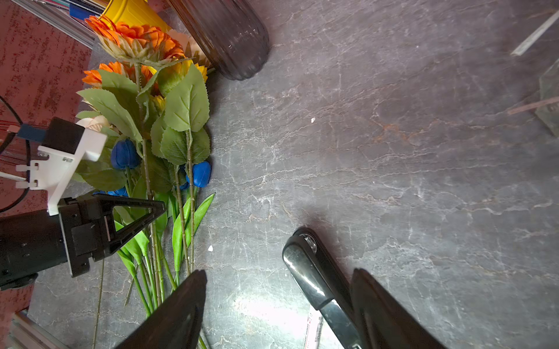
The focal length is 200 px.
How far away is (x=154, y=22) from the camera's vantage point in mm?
388

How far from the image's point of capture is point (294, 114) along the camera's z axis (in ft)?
0.96

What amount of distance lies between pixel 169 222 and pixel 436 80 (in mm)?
437

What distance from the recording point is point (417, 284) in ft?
0.68

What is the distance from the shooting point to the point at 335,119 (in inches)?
10.58

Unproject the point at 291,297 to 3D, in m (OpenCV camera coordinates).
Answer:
(0.020, 0.152, 0.253)

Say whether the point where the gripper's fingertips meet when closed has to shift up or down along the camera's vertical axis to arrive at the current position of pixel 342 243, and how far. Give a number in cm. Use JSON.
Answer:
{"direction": "down", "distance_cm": 3.3}

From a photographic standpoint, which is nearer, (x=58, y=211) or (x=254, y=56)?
(x=58, y=211)

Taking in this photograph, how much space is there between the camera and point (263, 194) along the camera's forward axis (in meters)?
0.29

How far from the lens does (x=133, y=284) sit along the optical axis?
14.07 inches

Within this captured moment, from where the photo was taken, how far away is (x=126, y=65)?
277 mm

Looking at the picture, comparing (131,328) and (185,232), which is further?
(131,328)

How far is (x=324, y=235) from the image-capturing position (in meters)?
0.25

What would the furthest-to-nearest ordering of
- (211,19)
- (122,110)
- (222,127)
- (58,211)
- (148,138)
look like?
(222,127), (148,138), (122,110), (211,19), (58,211)

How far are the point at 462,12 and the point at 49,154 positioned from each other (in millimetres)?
477

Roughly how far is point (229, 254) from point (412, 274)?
0.23 meters

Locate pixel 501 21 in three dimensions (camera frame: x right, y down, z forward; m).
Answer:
(0.250, -0.154, 0.217)

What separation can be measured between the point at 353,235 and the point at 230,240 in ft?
0.58

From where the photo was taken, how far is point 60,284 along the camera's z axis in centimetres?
43.9

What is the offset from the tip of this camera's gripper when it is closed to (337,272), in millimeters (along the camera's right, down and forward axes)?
(70, 58, 131)

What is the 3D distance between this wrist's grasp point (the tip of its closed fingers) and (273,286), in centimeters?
19.3

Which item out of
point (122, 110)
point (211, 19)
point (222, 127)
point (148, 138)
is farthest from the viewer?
point (222, 127)

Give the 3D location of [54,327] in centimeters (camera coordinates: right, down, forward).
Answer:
(-47.6, 31.5, 42.2)

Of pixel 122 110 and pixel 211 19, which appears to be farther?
pixel 122 110

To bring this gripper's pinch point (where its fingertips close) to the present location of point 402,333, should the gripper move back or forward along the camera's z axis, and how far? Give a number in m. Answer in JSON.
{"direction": "back", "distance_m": 0.036}

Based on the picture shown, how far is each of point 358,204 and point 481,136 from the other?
5.57 inches

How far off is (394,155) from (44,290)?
2.528ft
